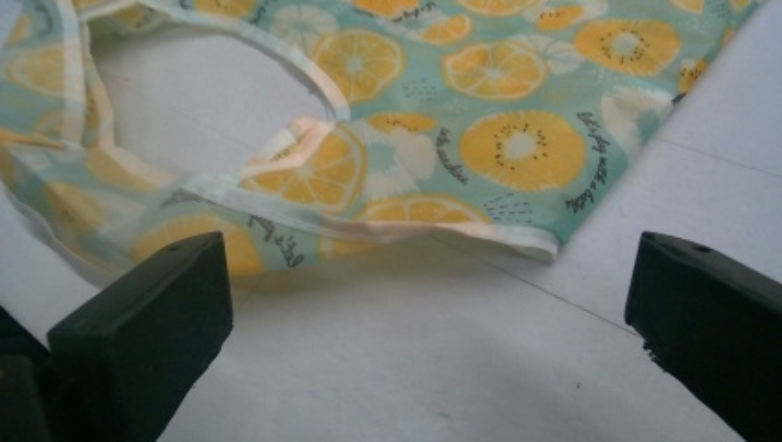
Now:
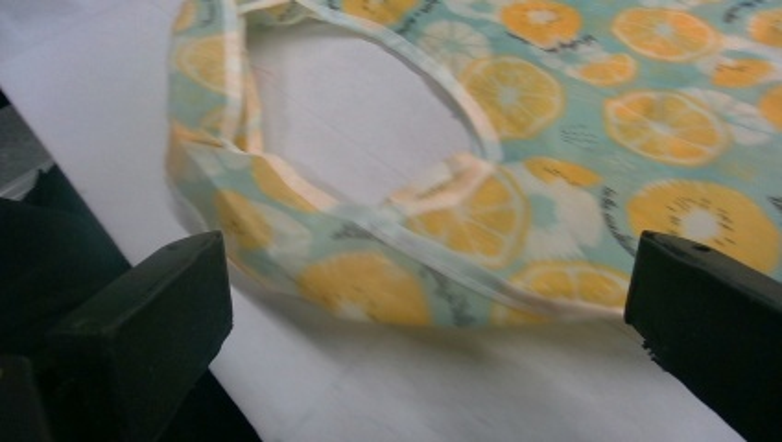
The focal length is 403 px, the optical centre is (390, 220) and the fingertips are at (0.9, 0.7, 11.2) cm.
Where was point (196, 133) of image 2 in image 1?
[26, 136]
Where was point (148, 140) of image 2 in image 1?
out of view
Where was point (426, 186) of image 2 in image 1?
[273, 153]
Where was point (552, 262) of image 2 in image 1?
[388, 199]
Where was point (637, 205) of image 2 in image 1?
[468, 138]
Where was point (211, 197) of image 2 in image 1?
[41, 193]
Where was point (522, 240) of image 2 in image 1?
[361, 184]
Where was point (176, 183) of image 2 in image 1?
[11, 190]
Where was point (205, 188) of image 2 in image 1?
[35, 186]
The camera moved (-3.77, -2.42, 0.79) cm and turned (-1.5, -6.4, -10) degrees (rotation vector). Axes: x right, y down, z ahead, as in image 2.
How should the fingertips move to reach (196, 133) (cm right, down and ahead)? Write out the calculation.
Same point in image 1: (26, 136)
Lens distortion: small
With the camera's turn undone = (26, 136) rotated by (1.5, 6.4, 10) degrees = (117, 79)
Disparity in x = 117 − 196 = -79 px
Pixels from centre = 117 − 390 = -273 px
Depth = (focal length × move right − pixels from centre × move ahead) / disparity = (403 × (-3.77) − (-273) × 0.79) / (-79) = (-1519.31 − (-215.67)) / (-79) = -1303.64 / (-79) = 16.5 cm
Right of the camera = (x − centre x) × depth / focal length = (196 − 390) × 16.5 / 403 = -7.9 cm
Down from the camera = (y − centre y) × depth / focal length = (133 − 220) × 16.5 / 403 = -3.6 cm
Offset = (right, down, depth) − fingertips = (-7.9, -3.6, 16.5) − (0.9, 0.7, 11.2) = (-8.8, -4.3, 5.3) cm
Is that point where the fingertips would close? no
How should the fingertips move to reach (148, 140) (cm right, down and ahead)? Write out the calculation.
Same point in image 1: out of view, so can't triangulate
Depth ≈ 21.0 cm
Right of the camera ≈ -12.8 cm
Down from the camera ≈ -4.2 cm
Offset = (right, down, depth) − fingertips = (-12.8, -4.2, 21.0) − (0.9, 0.7, 11.2) = (-13.7, -4.9, 9.8) cm
Is that point where the fingertips would close? no
